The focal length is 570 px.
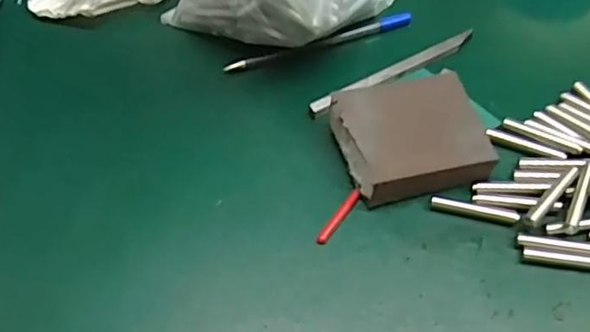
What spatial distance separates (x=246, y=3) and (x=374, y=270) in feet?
0.629

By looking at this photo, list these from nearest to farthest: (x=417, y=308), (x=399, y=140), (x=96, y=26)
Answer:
(x=417, y=308) → (x=399, y=140) → (x=96, y=26)

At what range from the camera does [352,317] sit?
0.295 m

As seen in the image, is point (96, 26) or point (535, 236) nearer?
point (535, 236)

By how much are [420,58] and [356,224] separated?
0.139 metres

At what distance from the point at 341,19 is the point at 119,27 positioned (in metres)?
0.181

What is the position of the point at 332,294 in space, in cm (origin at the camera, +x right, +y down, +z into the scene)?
(2.0, 6.9, 30.3)

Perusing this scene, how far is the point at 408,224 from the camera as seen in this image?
12.70 inches

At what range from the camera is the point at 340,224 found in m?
0.326

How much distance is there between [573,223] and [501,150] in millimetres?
63

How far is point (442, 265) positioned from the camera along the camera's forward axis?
308 mm

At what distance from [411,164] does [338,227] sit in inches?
2.15

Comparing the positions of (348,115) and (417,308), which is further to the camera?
(348,115)

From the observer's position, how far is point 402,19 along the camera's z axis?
1.390 feet

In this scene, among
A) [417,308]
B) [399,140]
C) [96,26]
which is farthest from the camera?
[96,26]

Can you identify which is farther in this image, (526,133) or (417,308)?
(526,133)

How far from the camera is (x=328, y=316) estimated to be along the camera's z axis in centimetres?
29.7

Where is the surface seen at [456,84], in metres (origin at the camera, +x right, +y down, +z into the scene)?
(0.100, -0.051, 0.351)

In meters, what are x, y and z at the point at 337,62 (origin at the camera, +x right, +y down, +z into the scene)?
(0.032, -0.076, 0.420)

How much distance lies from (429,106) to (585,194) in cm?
9.9

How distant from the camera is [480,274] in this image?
0.304 m

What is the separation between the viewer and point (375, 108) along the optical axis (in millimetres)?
341

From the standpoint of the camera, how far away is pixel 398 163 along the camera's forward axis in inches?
12.36
